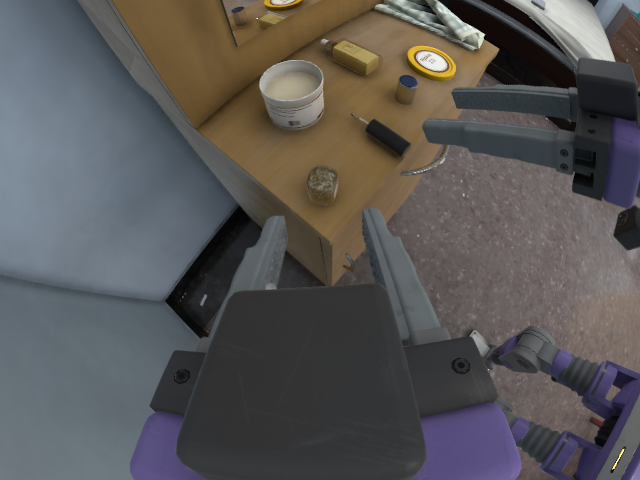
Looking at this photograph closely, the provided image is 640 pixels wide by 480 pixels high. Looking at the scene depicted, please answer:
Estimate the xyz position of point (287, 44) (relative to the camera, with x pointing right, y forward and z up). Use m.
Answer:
(-0.042, 0.287, 0.250)

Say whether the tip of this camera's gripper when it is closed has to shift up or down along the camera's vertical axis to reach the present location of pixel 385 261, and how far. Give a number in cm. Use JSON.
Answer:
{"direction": "down", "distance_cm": 1.9}

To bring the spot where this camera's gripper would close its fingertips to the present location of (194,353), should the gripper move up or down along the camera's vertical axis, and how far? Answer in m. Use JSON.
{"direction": "down", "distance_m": 0.040}

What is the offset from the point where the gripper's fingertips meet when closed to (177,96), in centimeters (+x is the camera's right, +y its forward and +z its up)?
(-14.8, 5.8, 13.7)

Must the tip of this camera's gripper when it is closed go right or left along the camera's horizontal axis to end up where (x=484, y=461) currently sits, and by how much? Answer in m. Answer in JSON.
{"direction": "right", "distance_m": 0.027}

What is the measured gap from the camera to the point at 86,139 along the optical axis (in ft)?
1.132

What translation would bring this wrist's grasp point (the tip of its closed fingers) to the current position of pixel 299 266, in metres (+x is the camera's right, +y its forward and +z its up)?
(-0.078, 0.841, -0.108)

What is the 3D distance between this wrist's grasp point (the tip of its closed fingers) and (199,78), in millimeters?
214

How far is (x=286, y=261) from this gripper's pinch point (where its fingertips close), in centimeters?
86.2

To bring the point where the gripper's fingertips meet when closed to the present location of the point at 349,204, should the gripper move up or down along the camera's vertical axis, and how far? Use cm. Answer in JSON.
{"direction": "up", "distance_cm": 2.3}

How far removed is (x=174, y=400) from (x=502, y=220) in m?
1.286

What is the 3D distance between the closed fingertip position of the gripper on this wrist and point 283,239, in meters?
0.027

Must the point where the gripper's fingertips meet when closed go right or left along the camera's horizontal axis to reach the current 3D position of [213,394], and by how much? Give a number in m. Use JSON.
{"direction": "left", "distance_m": 0.017}

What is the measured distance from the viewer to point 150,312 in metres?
0.754

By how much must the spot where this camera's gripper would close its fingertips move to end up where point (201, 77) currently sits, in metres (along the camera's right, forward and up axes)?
(-0.126, 0.064, 0.160)

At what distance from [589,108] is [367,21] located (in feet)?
1.241

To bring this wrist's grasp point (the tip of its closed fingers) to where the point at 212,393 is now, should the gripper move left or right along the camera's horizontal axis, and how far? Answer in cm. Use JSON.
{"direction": "left", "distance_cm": 1.7}

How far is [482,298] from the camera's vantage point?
0.943 meters

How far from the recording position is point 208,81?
0.244 m

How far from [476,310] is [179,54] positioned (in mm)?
1146
